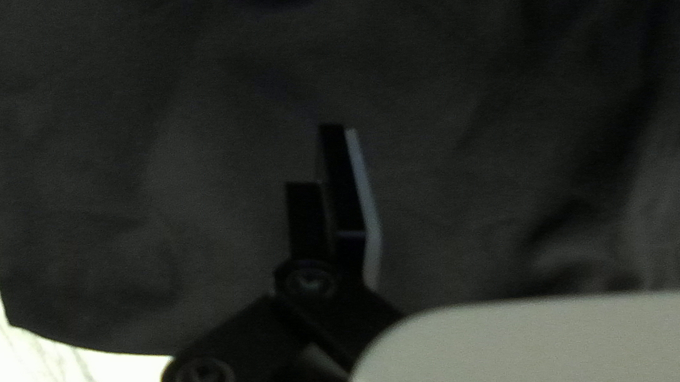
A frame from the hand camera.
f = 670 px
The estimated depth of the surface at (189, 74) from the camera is 27 cm.
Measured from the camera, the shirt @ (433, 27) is 22 cm away.
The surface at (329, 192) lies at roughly 12 cm from the camera.
